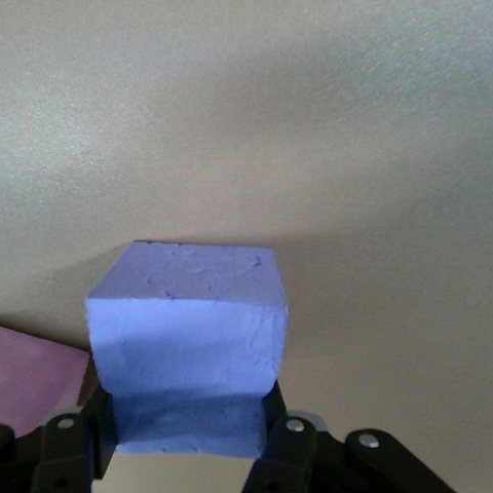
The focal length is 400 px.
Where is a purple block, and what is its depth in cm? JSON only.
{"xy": [188, 318], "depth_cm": 12.1}
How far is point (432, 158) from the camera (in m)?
0.163
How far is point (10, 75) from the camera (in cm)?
15.8
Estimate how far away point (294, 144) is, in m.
0.163
